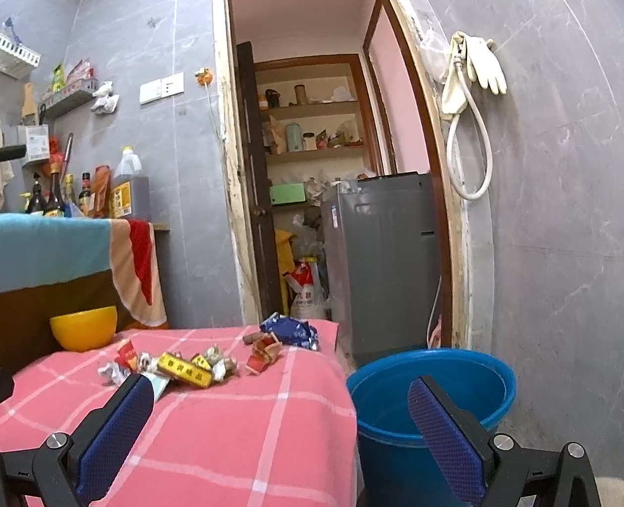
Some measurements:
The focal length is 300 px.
Along the camera's viewing axis, the blue bucket near (398, 470) is 29.4 cm out.
distance from the blue bucket near (398, 470) to the surface at (436, 97) is roughly 105.6 cm
The camera sees the surface at (325, 216) at a depth of 158.8 cm.
The distance between the lens and the surface at (436, 97) is 89.1 cm.
The surface at (301, 151) is more remote from the camera than the surface at (63, 189) by 132.9 cm.
The camera is separated from the surface at (229, 117) by 88.2 cm.
The extra depth of the surface at (418, 347) over the surface at (353, 441) is 108.8 cm.
The surface at (301, 151) and the surface at (63, 189) are 162.8 cm apart.
